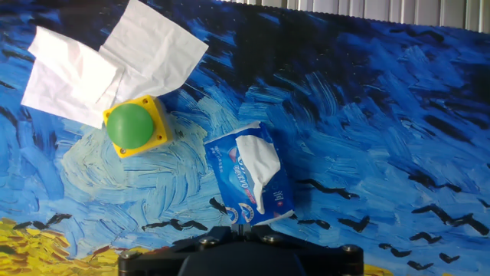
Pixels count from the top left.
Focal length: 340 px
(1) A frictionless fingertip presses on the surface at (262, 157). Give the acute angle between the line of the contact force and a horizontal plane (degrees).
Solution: 49°
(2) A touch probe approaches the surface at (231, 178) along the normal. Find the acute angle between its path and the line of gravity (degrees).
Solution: 28°
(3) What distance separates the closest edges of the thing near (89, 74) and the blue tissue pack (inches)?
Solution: 7.0 inches
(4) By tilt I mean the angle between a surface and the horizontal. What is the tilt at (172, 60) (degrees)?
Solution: 2°
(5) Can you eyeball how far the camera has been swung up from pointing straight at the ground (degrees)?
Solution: 1°
